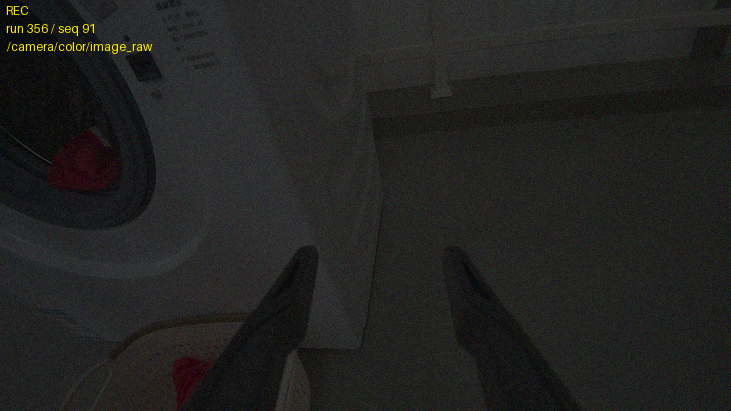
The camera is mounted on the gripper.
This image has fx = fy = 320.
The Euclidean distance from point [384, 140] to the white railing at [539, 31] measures 573 millimeters.
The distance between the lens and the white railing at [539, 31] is 937 millimeters.
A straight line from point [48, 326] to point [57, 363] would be 145 millimeters long.
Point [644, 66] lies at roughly 975 millimeters from the camera.
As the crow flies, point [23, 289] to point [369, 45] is 1042 millimeters.
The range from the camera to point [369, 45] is 1040 millimeters.
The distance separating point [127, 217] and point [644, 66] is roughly 1414 millimeters.
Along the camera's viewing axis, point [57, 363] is 629 millimeters out.
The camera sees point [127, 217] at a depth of 394 millimeters.
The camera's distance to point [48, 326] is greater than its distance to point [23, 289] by 196 millimeters.
